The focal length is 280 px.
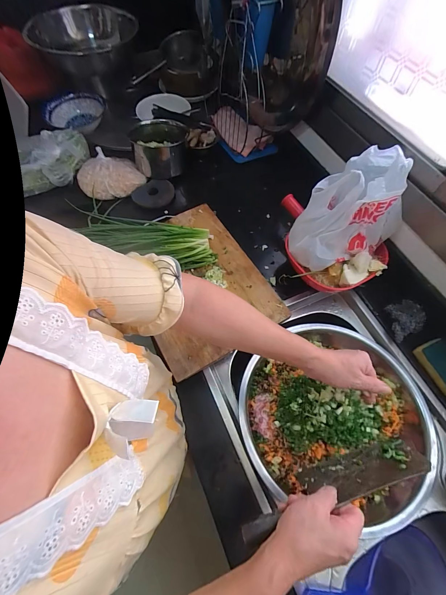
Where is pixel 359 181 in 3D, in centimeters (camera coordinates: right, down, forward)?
(24.3, -20.6, 49.4)

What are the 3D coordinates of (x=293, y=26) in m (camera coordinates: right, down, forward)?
(0.178, -0.686, 0.700)

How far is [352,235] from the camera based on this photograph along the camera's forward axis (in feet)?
1.84

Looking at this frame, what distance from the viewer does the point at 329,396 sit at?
0.50 meters

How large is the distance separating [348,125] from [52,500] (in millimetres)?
847

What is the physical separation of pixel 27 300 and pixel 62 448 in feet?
0.39

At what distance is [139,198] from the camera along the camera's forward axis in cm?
78.3

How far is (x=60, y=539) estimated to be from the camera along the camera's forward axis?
19.7 cm

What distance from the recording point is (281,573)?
280 millimetres

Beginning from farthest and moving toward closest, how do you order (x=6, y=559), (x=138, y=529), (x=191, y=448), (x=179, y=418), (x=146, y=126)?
(x=146, y=126) > (x=191, y=448) > (x=179, y=418) > (x=138, y=529) > (x=6, y=559)

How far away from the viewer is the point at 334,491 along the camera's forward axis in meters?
0.36

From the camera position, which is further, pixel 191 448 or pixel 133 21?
pixel 133 21

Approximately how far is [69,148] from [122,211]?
247 millimetres

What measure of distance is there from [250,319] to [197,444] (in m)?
0.30

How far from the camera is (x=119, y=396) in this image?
278mm

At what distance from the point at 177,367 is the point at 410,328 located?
501 mm

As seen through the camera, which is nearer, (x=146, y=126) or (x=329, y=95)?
(x=329, y=95)

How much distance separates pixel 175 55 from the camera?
3.037ft

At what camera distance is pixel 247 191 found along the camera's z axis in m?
0.83

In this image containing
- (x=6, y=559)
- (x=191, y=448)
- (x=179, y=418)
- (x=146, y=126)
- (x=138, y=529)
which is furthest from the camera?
(x=146, y=126)

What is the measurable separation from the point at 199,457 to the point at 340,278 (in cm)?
45.7

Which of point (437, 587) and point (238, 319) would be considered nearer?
point (238, 319)

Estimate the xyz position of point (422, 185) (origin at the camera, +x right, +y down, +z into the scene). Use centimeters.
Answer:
(38.0, -21.2, 52.6)
